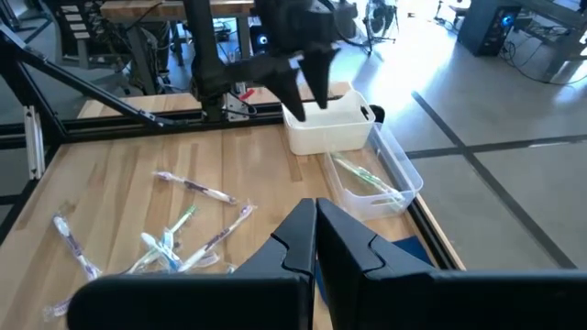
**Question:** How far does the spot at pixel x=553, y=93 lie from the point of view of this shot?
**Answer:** around 253.0 cm

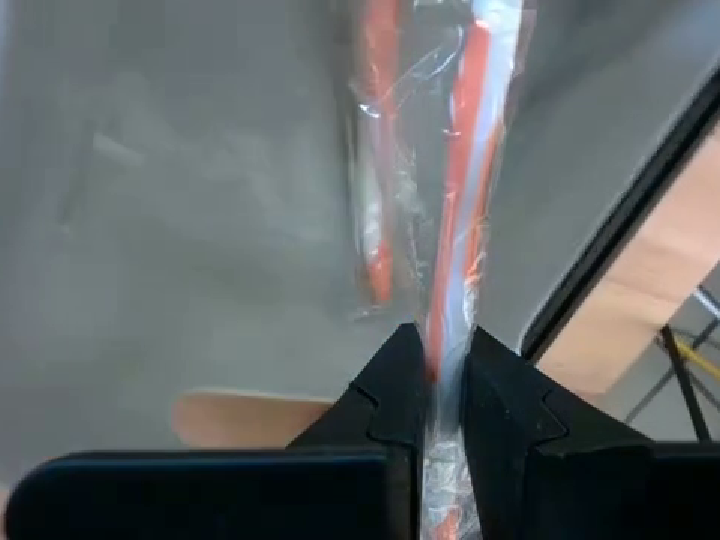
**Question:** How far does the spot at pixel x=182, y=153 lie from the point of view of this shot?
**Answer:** around 15.0 cm

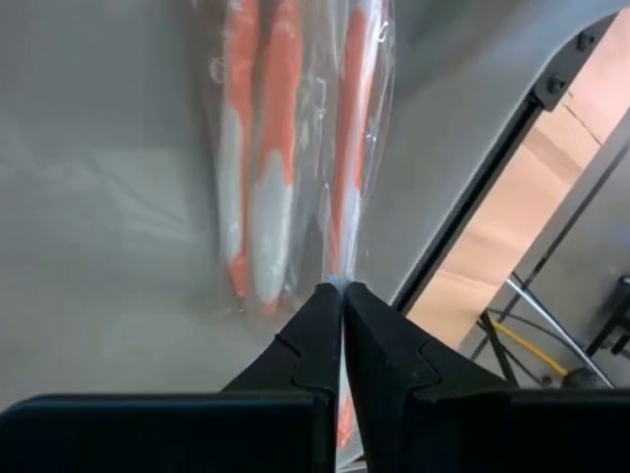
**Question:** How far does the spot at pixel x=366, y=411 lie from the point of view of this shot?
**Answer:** around 8.5 cm

